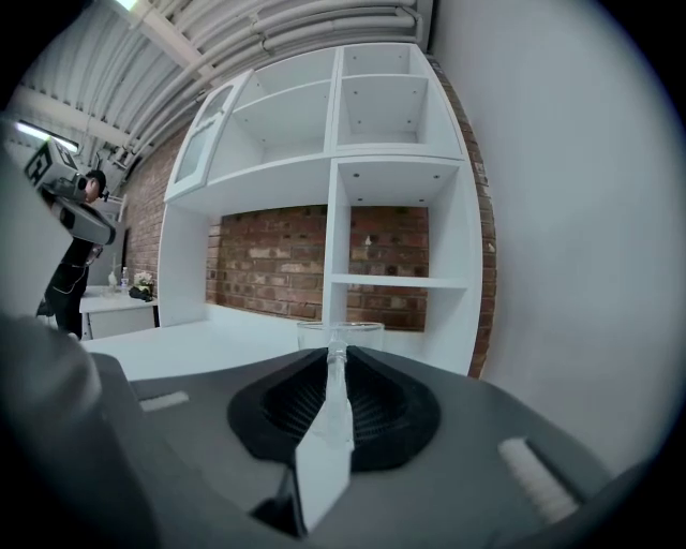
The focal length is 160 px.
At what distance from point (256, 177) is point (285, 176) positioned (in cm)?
8.1

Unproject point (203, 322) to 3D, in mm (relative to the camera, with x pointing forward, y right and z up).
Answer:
(592, -631, -247)

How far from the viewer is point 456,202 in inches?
11.46

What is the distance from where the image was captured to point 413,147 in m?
0.271

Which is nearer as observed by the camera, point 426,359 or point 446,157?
point 446,157

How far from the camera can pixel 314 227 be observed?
639 mm

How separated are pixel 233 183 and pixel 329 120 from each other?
0.317 m

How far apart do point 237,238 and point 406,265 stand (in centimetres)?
77.4

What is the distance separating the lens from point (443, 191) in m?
0.346

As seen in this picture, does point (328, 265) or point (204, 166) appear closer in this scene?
point (328, 265)

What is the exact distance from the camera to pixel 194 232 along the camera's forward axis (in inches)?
23.03

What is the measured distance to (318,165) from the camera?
336 mm

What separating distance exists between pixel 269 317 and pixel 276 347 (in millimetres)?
125

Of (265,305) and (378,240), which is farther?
(265,305)

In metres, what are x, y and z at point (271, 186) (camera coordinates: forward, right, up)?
(0.425, -0.202, 0.241)

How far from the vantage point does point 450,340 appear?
300 millimetres

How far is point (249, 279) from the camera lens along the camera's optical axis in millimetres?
690

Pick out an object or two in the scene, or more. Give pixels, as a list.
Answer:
- clear cup [340,336]
